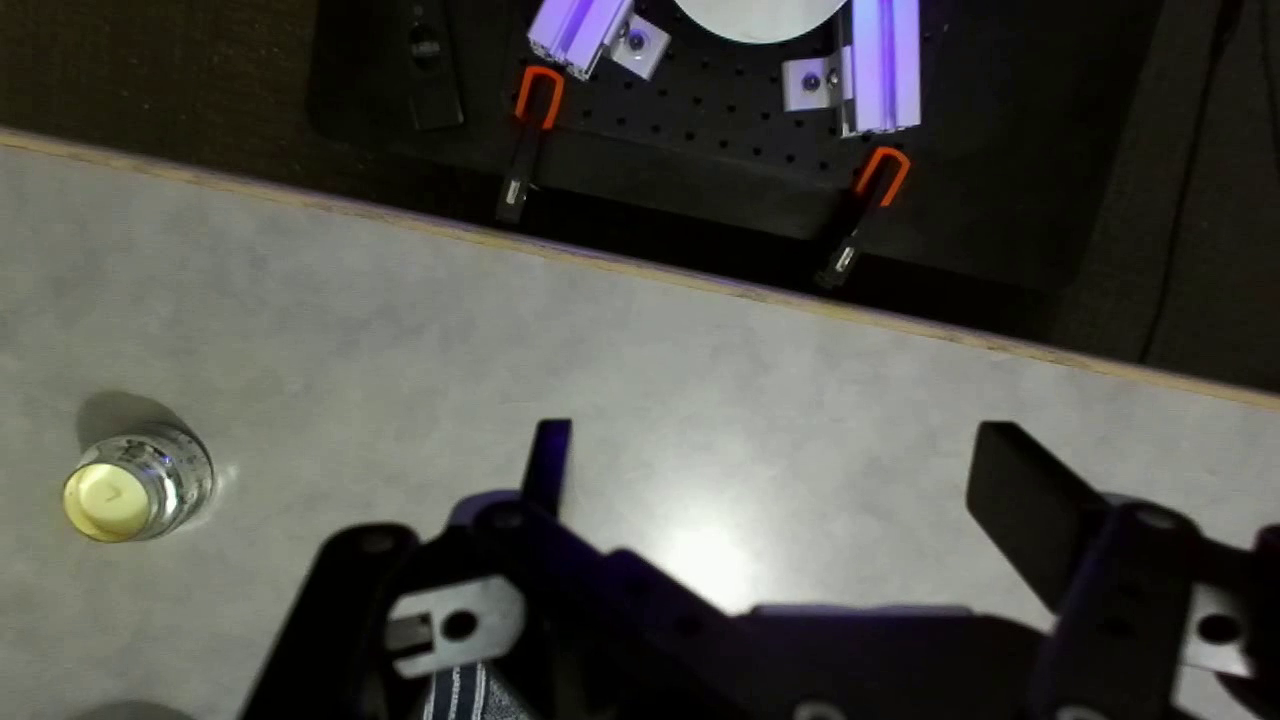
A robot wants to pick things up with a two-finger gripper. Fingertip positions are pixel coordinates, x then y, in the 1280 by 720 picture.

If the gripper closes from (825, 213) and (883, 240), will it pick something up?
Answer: Yes

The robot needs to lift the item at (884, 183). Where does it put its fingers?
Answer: [[839, 208], [881, 234]]

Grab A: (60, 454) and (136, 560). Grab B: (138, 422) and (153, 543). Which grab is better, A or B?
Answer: B

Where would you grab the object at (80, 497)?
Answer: [[105, 428], [183, 534]]

